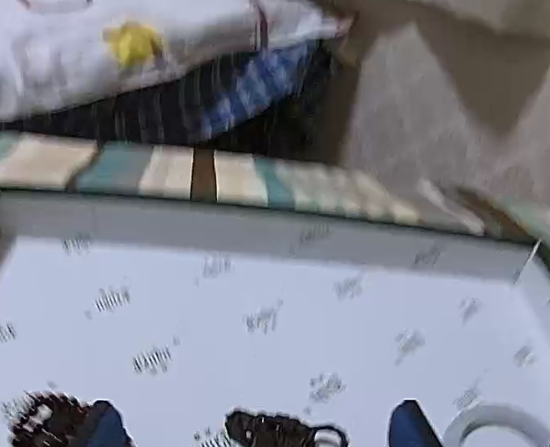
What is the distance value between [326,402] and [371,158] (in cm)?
86.2

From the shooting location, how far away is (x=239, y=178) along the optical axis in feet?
1.21

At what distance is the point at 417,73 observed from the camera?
900mm

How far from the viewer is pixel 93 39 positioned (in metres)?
0.61

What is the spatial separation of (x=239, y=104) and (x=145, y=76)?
177mm

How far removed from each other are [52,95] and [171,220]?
386mm

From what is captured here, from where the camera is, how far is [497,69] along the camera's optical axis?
0.80 meters

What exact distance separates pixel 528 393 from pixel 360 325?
0.10 meters

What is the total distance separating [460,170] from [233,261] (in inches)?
29.24

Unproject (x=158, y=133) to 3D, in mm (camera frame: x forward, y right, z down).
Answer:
(750, -172, -137)

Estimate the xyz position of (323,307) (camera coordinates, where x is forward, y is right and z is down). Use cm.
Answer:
(26.4, 2.5, 4.3)

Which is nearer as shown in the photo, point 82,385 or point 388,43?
point 82,385

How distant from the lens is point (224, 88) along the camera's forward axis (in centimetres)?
78.6

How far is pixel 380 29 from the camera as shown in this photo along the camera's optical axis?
2.987ft

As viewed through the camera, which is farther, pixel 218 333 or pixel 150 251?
pixel 150 251

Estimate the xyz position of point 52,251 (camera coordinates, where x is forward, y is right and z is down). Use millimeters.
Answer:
(257, -119, 13)

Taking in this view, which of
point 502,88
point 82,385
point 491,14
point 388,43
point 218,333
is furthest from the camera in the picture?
point 388,43

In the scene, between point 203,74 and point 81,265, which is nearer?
point 81,265

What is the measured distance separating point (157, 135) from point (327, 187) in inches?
17.13

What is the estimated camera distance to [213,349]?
0.23 m

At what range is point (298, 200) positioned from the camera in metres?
0.34

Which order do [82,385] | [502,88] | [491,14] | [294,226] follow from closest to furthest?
[82,385]
[294,226]
[491,14]
[502,88]

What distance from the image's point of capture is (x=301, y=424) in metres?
0.19
